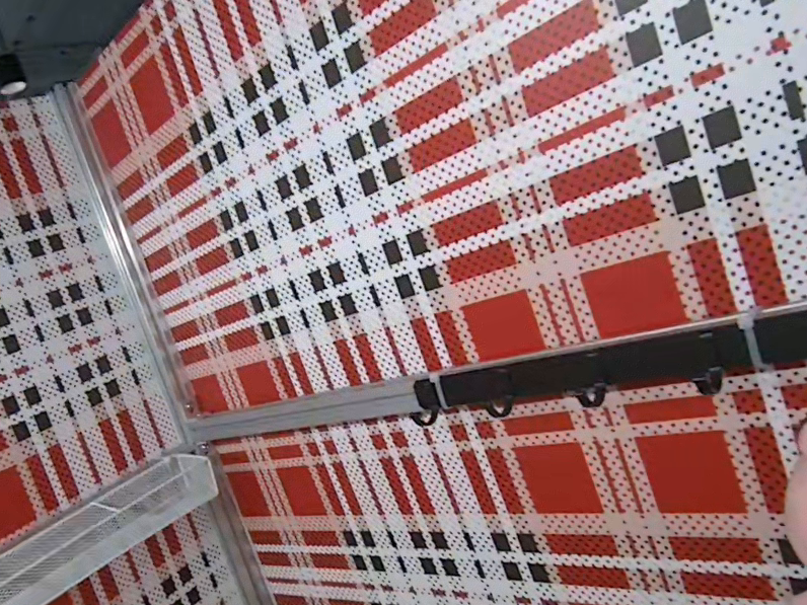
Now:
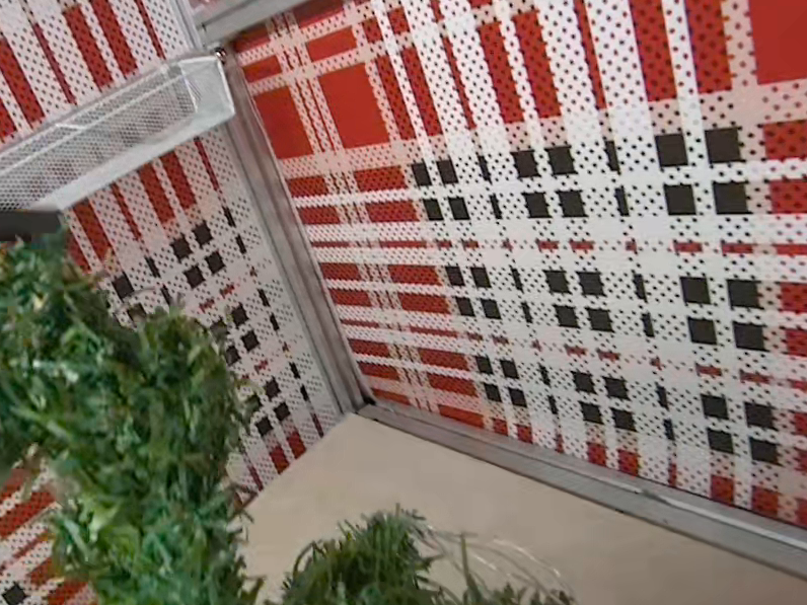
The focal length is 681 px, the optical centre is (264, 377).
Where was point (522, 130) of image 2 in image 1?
[413, 519]
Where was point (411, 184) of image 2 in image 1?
[343, 544]
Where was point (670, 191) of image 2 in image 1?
[505, 565]
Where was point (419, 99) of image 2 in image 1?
[346, 492]
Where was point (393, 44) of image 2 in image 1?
[327, 458]
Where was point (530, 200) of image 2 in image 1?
[424, 562]
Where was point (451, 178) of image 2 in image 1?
[370, 543]
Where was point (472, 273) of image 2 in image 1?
out of view
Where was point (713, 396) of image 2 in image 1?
out of view
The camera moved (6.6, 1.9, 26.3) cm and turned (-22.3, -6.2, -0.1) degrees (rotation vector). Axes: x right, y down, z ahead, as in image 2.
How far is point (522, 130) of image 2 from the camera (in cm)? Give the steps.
Same point in image 1: (413, 519)
Lens distortion: small, but non-square pixels can throw off triangulation
Estimated depth ≈ 51.8 cm
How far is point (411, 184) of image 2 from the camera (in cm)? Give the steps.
Same point in image 1: (343, 544)
Lens distortion: small, but non-square pixels can throw off triangulation
Estimated depth ≈ 64.0 cm
